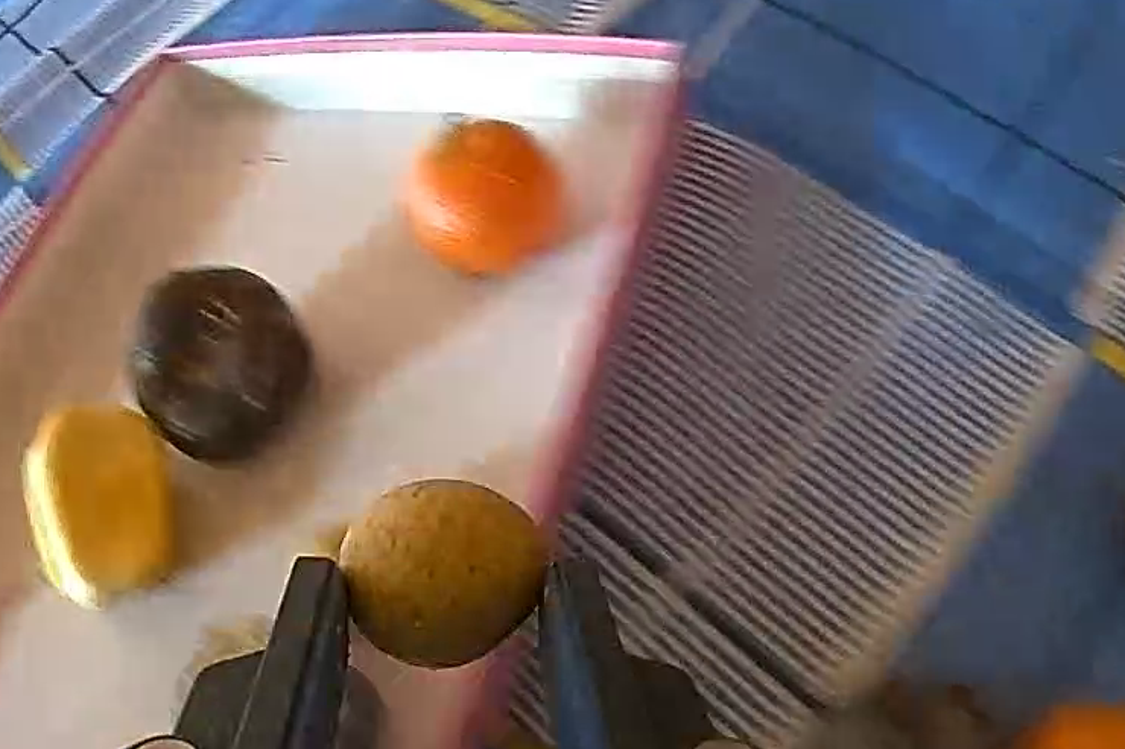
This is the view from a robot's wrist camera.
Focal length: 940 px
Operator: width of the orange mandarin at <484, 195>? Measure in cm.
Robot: 3.8 cm
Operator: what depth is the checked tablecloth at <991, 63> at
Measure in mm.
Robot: 230 mm
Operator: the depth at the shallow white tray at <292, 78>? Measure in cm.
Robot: 29.7 cm
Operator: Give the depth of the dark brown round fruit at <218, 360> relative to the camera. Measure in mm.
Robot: 222 mm
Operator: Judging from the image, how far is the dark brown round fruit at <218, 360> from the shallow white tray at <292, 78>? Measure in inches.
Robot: 4.6 in
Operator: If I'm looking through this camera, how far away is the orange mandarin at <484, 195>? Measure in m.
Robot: 0.219 m
